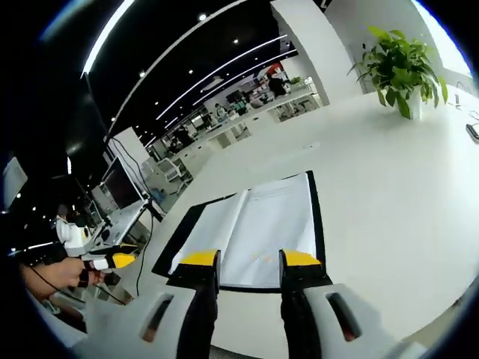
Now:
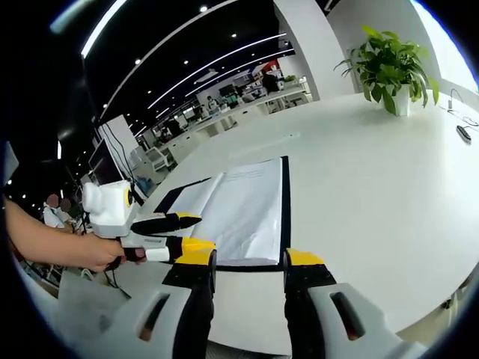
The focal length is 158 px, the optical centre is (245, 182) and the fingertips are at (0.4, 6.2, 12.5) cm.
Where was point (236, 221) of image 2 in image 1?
[271, 245]
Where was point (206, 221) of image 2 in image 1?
[238, 243]
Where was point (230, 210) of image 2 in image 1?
[263, 232]
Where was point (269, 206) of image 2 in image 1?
[302, 229]
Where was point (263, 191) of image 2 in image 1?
[293, 210]
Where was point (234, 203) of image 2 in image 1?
[267, 224]
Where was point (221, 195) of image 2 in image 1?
[250, 215]
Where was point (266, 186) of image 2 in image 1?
[296, 205]
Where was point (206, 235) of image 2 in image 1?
[241, 260]
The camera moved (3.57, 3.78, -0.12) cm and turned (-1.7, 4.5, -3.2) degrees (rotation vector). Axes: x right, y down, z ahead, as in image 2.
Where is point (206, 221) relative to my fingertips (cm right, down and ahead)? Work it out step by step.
In image 1: (238, 243)
Lens distortion: too large to triangulate
Estimated depth ≈ 32.1 cm
Right of the camera ≈ -8.2 cm
Down from the camera ≈ 8.1 cm
Offset = (right, down, depth) - fingertips = (-8.2, 8.1, 32.1) - (0.4, 6.2, 12.5) = (-8.6, 1.9, 19.6) cm
Between the fingers? no
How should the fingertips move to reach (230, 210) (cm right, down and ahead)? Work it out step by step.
In image 1: (263, 232)
Lens distortion: small
Without the rotation = (263, 232) rotated by (1.7, -4.5, 3.2) degrees = (248, 227)
Shift in x = 248 - 230 = 18 px
Pixels from centre = 248 - 245 = 3 px
Depth = (focal length · move right - pixels from centre · move ahead) / shift = (158 · 3.57 - 3 · (-0.12)) / 18 = (564.06 - (-0.36)) / 18 = 564.42 / 18 = 31.4 cm
Right of the camera = (x - centre x) · depth / focal length = (230 - 245) · 31.4 / 158 = -3.0 cm
Down from the camera = (y - centre y) · depth / focal length = (210 - 182) · 31.4 / 158 = 5.6 cm
Offset = (right, down, depth) - fingertips = (-3.0, 5.6, 31.4) - (0.4, 6.2, 12.5) = (-3.4, -0.6, 18.9) cm
Between the fingers? no
